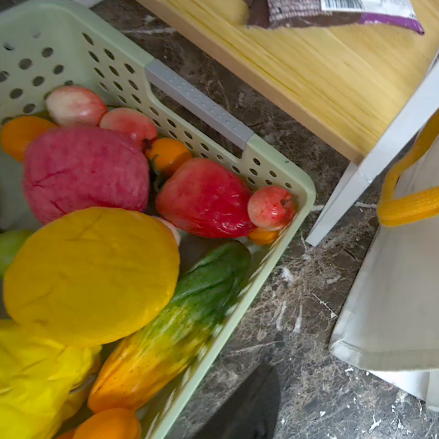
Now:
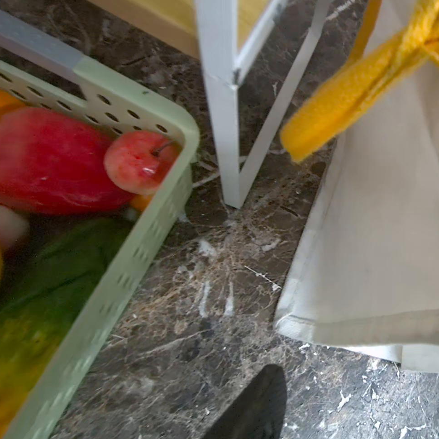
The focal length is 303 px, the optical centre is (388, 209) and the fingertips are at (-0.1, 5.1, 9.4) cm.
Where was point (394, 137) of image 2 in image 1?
out of view
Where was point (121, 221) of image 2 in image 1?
[241, 245]
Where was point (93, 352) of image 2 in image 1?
[220, 343]
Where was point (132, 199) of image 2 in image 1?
[252, 231]
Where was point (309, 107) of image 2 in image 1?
[414, 198]
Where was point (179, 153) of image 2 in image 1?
[302, 206]
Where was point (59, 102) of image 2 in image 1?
[217, 155]
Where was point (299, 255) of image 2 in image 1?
[353, 291]
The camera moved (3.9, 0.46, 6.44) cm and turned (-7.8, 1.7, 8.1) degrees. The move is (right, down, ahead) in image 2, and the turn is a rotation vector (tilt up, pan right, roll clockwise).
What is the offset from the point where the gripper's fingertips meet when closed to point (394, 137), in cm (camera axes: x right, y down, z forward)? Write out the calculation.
Same point in image 1: out of view, so can't triangulate
Depth by eye ≈ 15.2 cm
Right of the camera ≈ 0.3 cm
Down from the camera ≈ -3.4 cm
Offset = (right, down, depth) - fingertips = (0.3, -3.4, 15.2) - (-0.1, 5.1, 9.4) = (0.4, -8.5, 5.8) cm
If I closed now, would that point be between the fingertips? no
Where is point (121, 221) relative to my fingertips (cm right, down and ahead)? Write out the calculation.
Same point in image 1: (241, 245)
Lens distortion: small
Corrected for the turn = (241, 245) rotated by (7.8, -1.7, -8.1) degrees = (235, 225)
Parallax in x = 235 - 121 = 114 px
Pixels from centre = 235 - 388 = -153 px
Depth = (focal length × move right - pixels from centre × move ahead) / parallax = (303 × 3.9 - (-153) × 6.44) / 114 = (1181.7 - (-985.32)) / 114 = 2167.02 / 114 = 19.0 cm
Right of the camera ≈ -16.8 cm
Down from the camera ≈ 0.6 cm
Offset = (right, down, depth) - fingertips = (-16.8, 0.6, 19.0) - (-0.1, 5.1, 9.4) = (-16.7, -4.5, 9.6) cm
If I closed now, would that point be between the fingertips? no
